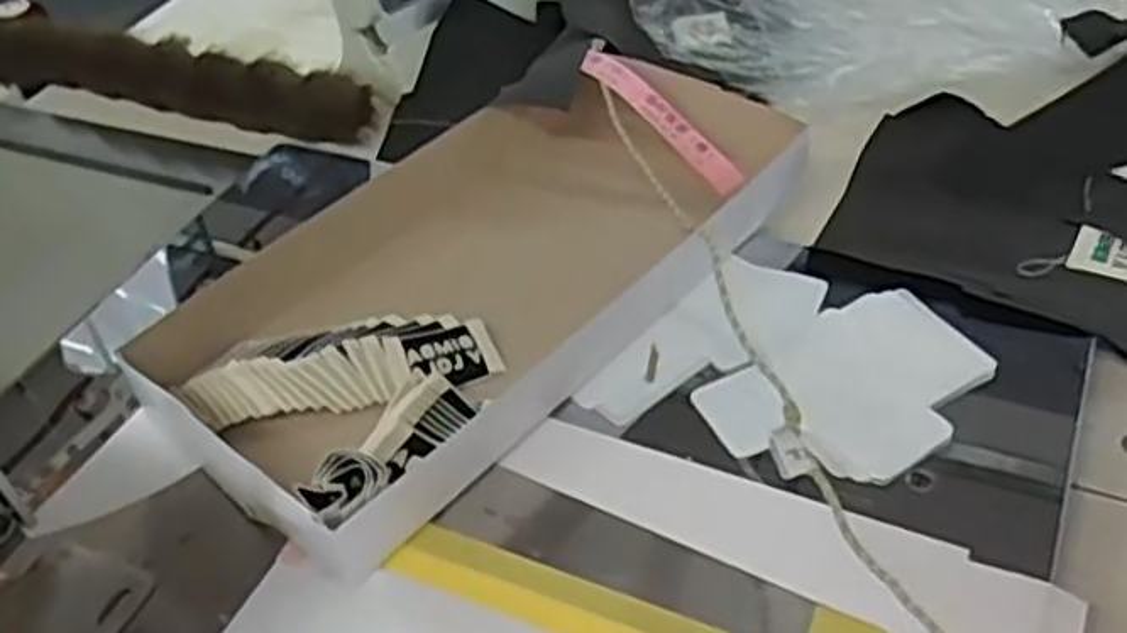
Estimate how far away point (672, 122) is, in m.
0.57
